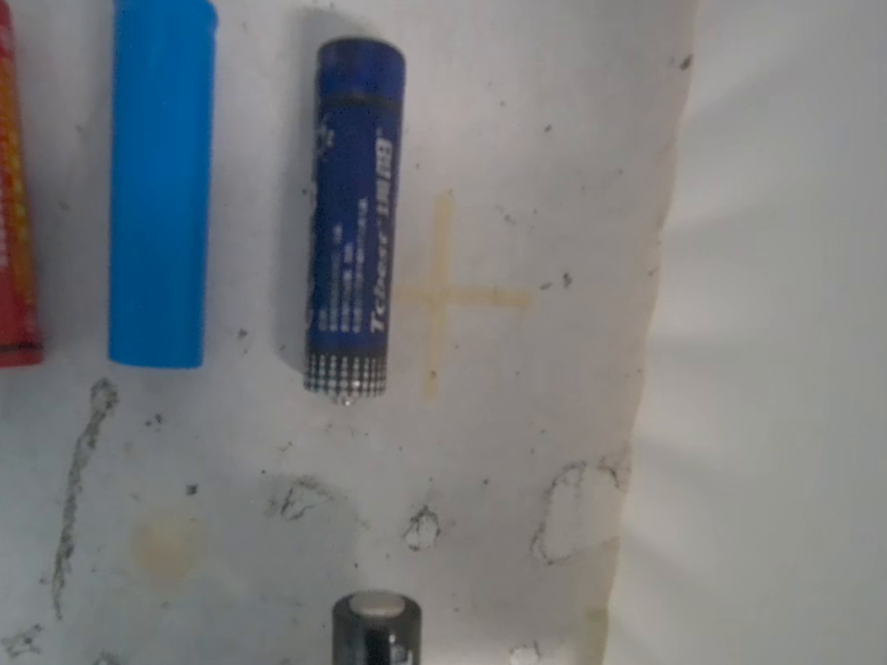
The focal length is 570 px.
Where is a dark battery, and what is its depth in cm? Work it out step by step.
Location: (355, 151)
Edges: (313, 218), (394, 221)
Span in pixels = sqrt((394 - 313)^2 + (221 - 218)^2) = 81 px
Actual span: about 1.2 cm
Distance = focal length * actual span / span in pixels = 570 * 1.2 / 81 = 8.4 cm
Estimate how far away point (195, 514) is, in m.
0.099
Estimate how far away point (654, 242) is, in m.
0.100
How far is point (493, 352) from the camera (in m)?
0.100
